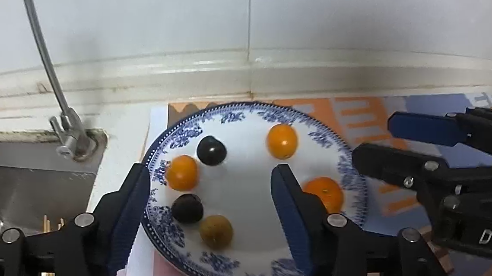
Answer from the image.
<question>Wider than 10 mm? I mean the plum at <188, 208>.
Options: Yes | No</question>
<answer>Yes</answer>
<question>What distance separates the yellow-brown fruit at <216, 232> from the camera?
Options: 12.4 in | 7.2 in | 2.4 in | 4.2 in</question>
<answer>7.2 in</answer>
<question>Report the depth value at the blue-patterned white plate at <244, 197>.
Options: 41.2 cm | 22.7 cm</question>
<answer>22.7 cm</answer>
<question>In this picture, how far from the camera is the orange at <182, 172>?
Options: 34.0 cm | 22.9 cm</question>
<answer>22.9 cm</answer>
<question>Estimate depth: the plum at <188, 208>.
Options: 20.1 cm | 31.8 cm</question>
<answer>20.1 cm</answer>
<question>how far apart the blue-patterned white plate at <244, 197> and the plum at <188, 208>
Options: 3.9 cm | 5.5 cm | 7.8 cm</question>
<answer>5.5 cm</answer>
